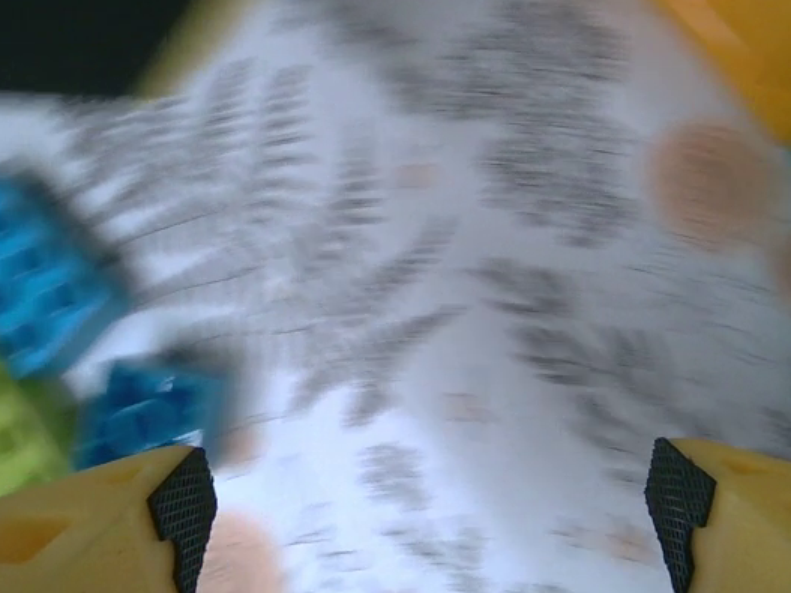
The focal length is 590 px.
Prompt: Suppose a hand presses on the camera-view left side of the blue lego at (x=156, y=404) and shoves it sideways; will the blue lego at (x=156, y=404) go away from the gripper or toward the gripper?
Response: Toward the gripper.

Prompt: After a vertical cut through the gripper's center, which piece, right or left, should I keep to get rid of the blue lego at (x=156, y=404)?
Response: Right.

